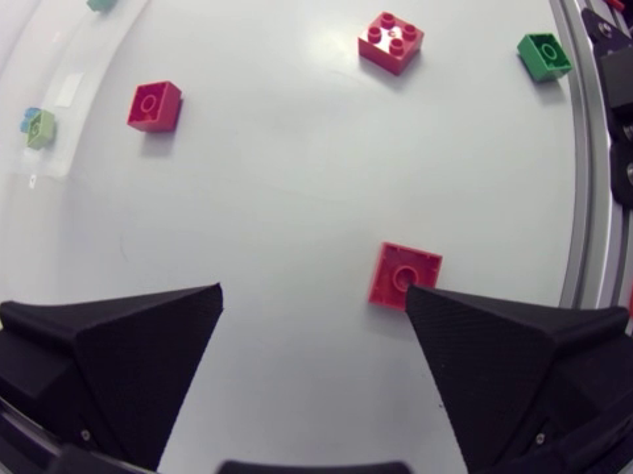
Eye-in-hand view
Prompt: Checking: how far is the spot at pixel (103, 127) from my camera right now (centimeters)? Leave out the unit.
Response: 20.0

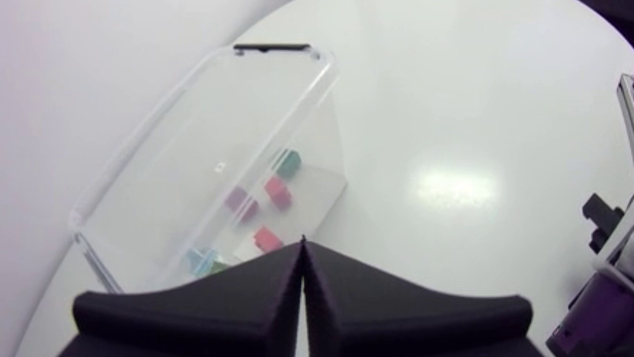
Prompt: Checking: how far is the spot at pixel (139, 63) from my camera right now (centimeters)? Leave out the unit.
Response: 59.2

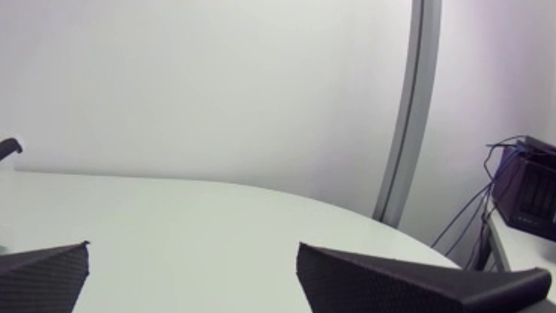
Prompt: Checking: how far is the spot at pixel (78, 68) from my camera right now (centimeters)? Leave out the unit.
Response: 64.5

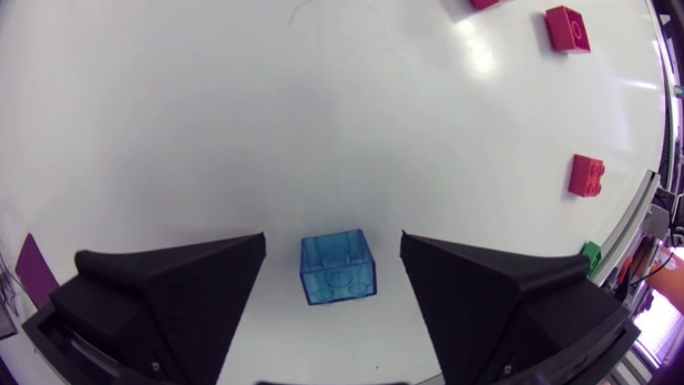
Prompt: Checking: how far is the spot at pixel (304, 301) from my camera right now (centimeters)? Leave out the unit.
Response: 14.0

